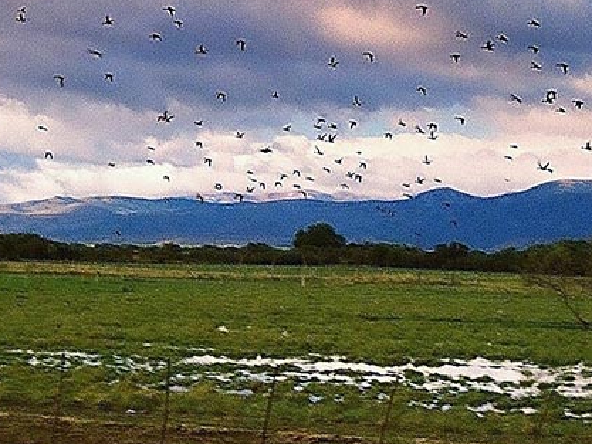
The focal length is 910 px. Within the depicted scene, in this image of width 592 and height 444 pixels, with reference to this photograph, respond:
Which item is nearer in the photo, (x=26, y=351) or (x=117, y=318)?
(x=26, y=351)

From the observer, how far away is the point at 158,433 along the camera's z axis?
22542 mm

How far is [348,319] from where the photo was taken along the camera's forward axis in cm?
5919

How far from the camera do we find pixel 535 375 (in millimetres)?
37695

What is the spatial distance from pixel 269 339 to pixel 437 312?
24.2 metres

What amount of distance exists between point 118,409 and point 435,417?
9.32 metres

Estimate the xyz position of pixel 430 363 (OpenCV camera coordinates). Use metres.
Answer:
(5.85, 6.17, 39.72)

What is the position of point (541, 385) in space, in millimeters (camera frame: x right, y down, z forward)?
(9274, 6175, 34704)

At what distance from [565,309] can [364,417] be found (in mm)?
54374

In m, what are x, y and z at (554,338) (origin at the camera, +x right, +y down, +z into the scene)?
(14.83, 6.69, 52.74)

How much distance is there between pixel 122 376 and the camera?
32041 mm

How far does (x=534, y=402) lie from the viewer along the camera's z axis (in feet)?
101

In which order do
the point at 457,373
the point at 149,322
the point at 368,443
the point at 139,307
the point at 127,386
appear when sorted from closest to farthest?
1. the point at 368,443
2. the point at 127,386
3. the point at 457,373
4. the point at 149,322
5. the point at 139,307

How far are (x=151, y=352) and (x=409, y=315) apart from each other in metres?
28.8

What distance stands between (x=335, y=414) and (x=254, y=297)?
49.8 metres

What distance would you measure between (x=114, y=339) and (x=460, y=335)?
787 inches

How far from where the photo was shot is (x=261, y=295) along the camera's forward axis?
7871 centimetres

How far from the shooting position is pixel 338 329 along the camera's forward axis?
5234cm

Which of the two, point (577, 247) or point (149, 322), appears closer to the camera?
point (149, 322)

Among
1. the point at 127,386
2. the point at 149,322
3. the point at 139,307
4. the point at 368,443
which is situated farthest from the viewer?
the point at 139,307

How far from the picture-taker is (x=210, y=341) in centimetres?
4449

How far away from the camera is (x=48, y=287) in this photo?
77.4 m

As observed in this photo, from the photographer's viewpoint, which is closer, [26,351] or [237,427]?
[237,427]
